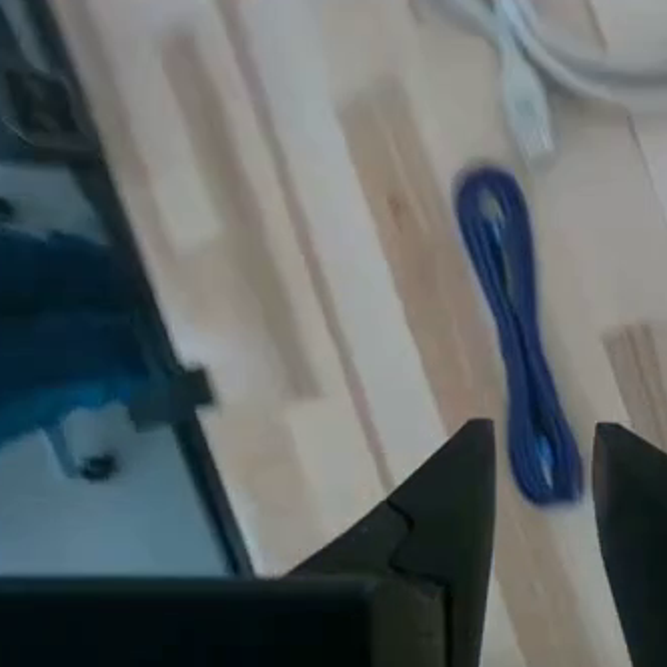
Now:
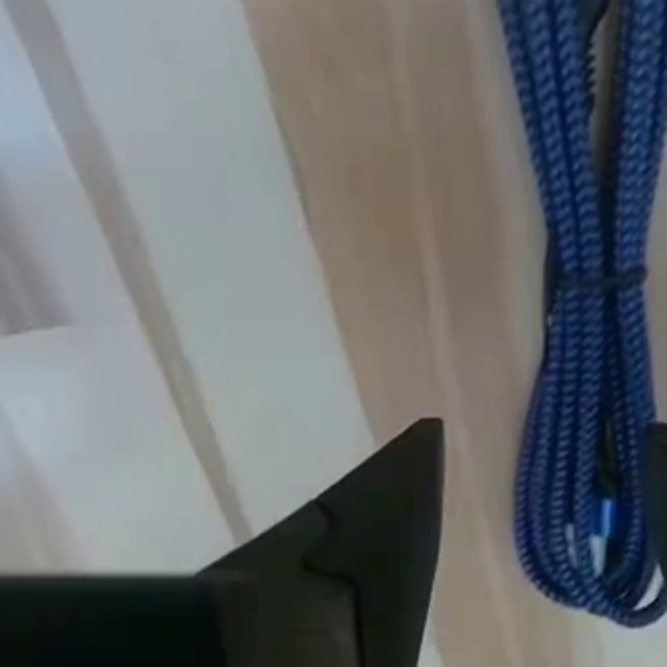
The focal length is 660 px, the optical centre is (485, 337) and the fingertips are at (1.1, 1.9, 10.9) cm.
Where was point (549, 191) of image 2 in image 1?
[492, 309]
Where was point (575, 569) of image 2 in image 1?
[535, 489]
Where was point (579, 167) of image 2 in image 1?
[503, 302]
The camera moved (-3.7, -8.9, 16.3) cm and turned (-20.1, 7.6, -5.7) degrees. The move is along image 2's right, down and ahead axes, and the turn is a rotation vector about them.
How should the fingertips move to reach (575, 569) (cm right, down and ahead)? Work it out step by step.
In image 1: (535, 489)
Lens distortion: small
With the camera's turn undone = (535, 489) rotated by (20.1, -7.6, 5.7) degrees = (443, 254)
Shift in y = 254 − 569 = -315 px
Pixels from centre = 254 − 337 = -83 px
Depth = (focal length × move down − pixels from centre × move ahead) / shift = (660 × (-8.9) − (-83) × 16.3) / (-315) = (-5874 − (-1352.9)) / (-315) = -4521.1 / (-315) = 14.4 cm
Right of the camera = (x − centre x) × depth / focal length = (575 − 485) × 14.4 / 660 = 2.0 cm
Down from the camera = (y − centre y) × depth / focal length = (569 − 337) × 14.4 / 660 = 5.1 cm
Offset = (right, down, depth) − fingertips = (2.0, 5.1, 14.4) − (1.1, 1.9, 10.9) = (0.9, 3.2, 3.5) cm
Between the fingers? no
